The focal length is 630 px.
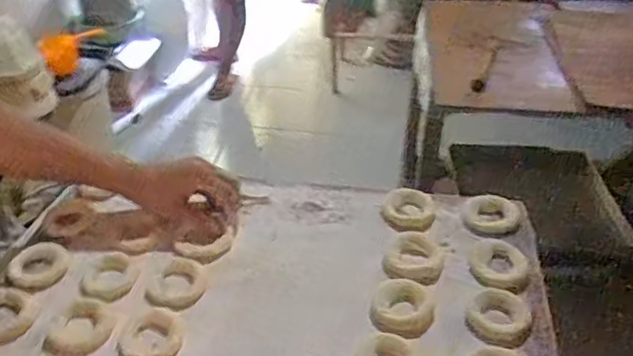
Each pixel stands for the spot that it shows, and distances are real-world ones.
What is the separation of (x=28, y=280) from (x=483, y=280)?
20.06 inches

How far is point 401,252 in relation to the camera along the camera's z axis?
0.74 metres

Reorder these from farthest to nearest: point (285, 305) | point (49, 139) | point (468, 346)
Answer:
1. point (49, 139)
2. point (285, 305)
3. point (468, 346)

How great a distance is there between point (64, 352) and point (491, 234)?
50.4cm

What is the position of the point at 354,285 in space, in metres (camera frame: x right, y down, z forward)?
(0.043, 0.121, 0.704)

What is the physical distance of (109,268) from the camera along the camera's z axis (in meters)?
0.72

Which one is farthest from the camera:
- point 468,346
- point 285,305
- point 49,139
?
point 49,139

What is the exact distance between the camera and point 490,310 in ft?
2.19

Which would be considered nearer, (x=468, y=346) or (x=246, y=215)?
(x=468, y=346)

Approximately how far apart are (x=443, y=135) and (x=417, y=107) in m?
0.18

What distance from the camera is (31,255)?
0.72 m

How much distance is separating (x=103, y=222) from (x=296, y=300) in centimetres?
27.6

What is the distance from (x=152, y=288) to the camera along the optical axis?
692 millimetres

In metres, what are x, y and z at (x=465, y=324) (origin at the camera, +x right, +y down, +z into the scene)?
(0.153, 0.151, 0.650)

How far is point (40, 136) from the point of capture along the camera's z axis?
0.77 metres

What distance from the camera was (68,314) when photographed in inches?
26.02

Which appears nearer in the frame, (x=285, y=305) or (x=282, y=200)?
(x=285, y=305)

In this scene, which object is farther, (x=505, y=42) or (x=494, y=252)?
(x=505, y=42)

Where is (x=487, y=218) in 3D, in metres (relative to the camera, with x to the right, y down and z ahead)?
(0.216, 0.052, 0.798)

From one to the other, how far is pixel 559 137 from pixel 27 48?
1463 mm

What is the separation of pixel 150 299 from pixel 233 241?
0.12 meters

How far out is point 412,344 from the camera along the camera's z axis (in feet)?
2.06

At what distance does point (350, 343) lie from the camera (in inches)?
24.96
